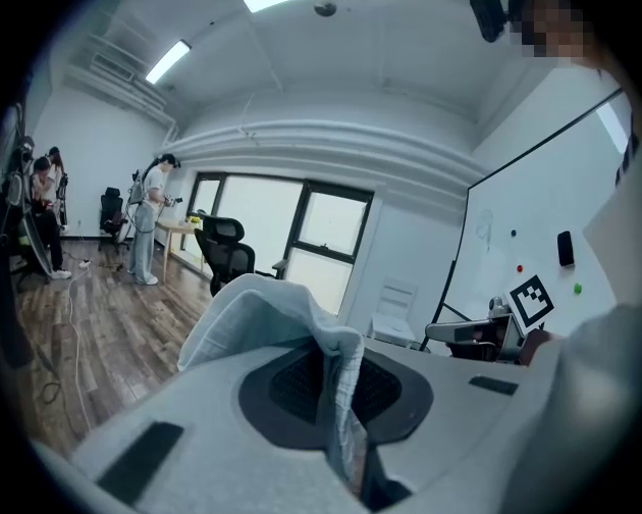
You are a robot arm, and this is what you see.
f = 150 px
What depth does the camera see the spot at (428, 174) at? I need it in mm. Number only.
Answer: 1331
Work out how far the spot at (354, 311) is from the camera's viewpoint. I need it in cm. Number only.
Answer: 161.2
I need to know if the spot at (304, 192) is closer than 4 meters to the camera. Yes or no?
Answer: yes
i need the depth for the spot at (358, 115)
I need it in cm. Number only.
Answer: 101.0
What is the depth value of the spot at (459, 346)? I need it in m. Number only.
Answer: 0.157
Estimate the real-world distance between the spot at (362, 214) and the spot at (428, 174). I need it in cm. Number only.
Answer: 89.4
